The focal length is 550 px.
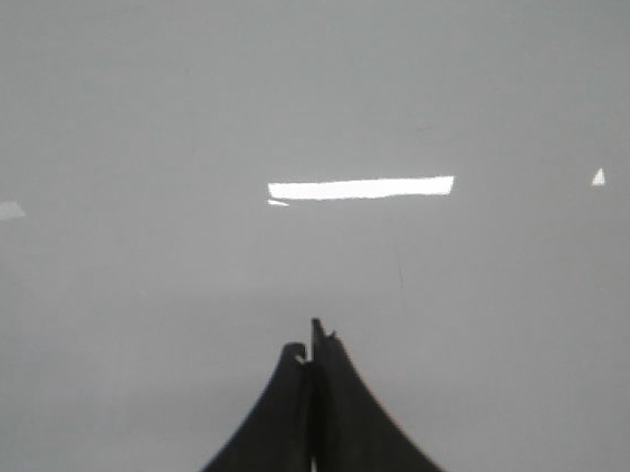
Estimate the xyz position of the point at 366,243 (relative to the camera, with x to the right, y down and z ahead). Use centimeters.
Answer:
(3.3, 0.5, 35.1)

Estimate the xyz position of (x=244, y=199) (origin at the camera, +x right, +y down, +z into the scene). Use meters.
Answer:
(-0.046, -0.024, 0.354)

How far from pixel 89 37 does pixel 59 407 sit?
0.792 feet

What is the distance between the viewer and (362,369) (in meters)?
0.35

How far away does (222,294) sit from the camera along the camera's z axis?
353mm

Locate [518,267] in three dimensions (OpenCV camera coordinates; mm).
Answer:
(128, 20, 349)

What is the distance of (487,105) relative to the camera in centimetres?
35.4

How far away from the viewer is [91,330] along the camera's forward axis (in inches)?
13.98

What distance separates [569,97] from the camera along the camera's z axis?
0.35 m

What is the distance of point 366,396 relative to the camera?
0.292 feet

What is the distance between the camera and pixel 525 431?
34.5 cm

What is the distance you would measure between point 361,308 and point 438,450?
0.325 feet

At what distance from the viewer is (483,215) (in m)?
0.35

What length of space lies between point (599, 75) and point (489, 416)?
0.741ft

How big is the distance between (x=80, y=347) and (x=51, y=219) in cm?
8.5

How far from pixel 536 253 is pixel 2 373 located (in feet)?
1.15

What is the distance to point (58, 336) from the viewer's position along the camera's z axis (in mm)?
356

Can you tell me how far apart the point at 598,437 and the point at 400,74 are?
257mm
